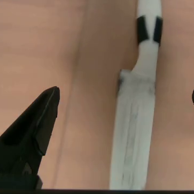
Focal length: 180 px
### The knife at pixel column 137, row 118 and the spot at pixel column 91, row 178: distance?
~3.6 inches.

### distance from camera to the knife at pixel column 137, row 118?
~8.0 inches.

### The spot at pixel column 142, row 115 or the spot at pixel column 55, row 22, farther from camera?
The spot at pixel column 55, row 22.

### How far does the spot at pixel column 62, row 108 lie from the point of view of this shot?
~9.0 inches.

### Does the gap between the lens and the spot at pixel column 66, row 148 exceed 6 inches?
Yes.

